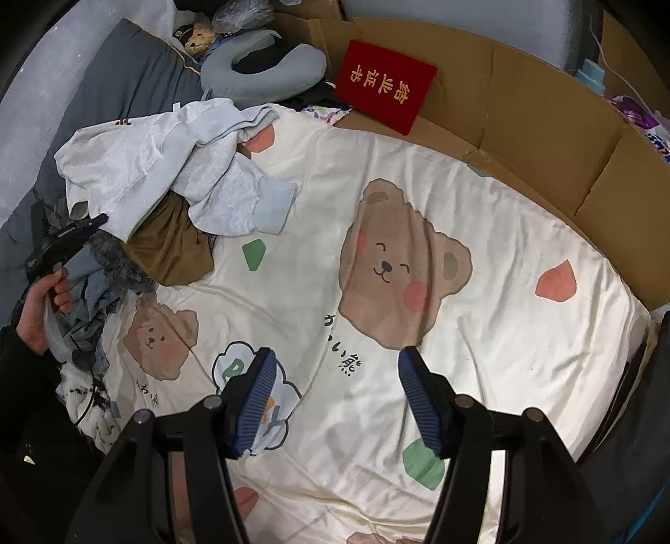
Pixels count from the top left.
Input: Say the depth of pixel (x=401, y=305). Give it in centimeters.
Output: Around 30.3 centimeters.
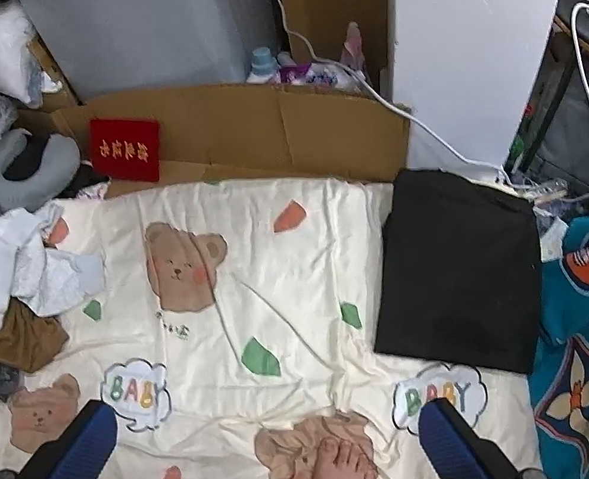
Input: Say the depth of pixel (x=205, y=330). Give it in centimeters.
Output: Around 62.8 centimeters.
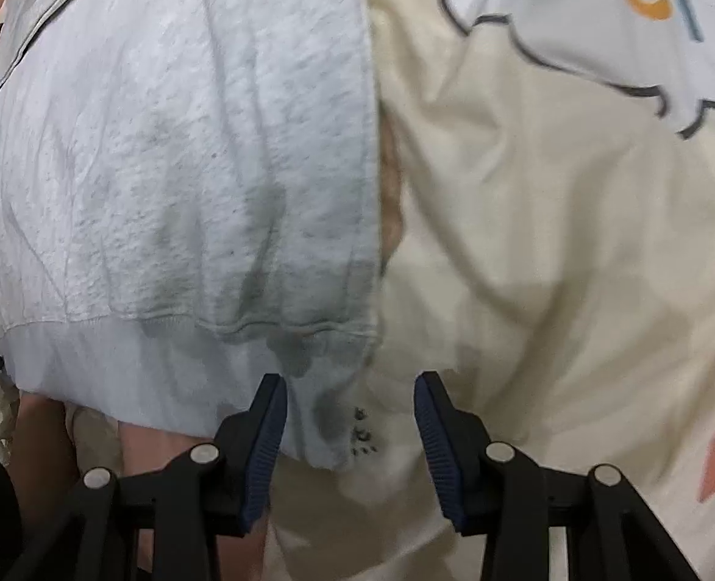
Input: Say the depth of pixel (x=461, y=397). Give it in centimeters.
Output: Around 13.1 centimeters.
